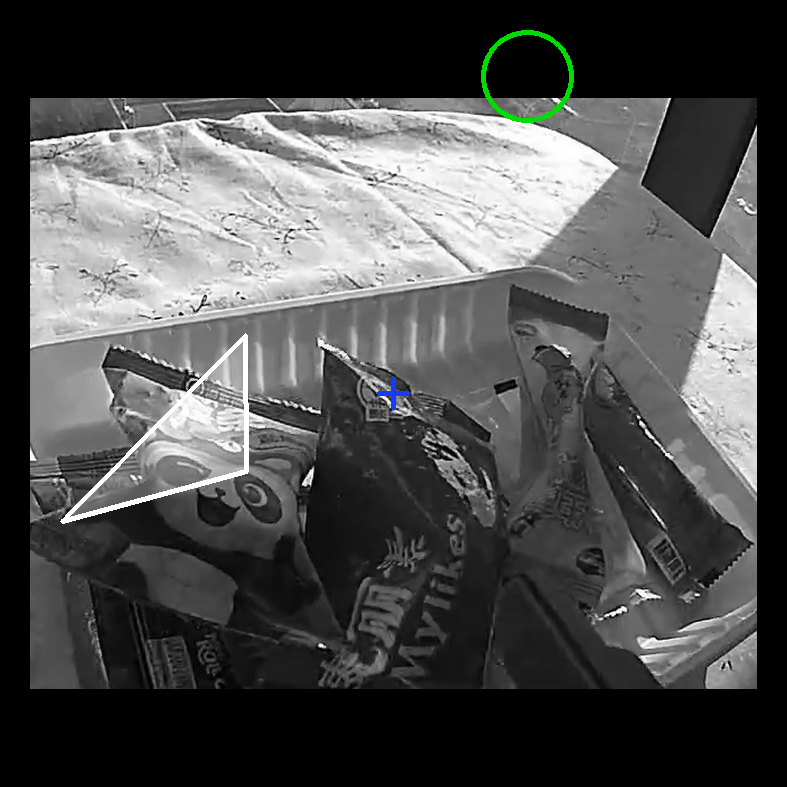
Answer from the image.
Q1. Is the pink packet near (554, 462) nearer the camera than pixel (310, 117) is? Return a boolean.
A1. True

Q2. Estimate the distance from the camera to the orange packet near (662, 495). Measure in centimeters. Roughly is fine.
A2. About 26 cm from the camera.

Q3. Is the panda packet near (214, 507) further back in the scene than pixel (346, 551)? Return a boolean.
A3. False

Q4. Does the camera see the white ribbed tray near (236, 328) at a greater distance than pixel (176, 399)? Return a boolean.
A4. True

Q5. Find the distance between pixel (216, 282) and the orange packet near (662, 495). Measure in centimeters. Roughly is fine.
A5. It comes to 23 cm.

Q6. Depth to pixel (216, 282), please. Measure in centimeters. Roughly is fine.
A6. That's 32 cm.

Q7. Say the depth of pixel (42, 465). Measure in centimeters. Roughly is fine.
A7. 21 cm from the camera.

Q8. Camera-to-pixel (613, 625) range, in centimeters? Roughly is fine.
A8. I'd estimate 23 cm.

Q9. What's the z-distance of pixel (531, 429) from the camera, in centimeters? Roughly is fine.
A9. It's 24 cm away.

